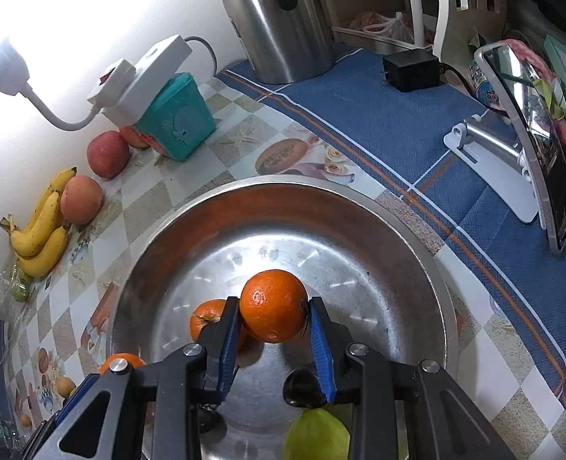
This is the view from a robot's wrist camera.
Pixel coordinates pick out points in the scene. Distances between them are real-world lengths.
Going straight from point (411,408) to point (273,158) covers 0.218 meters.
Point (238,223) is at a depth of 0.188 meters.
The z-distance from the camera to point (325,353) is 0.077 meters.
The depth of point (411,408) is 0.056 meters.
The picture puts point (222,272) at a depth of 0.184 meters.
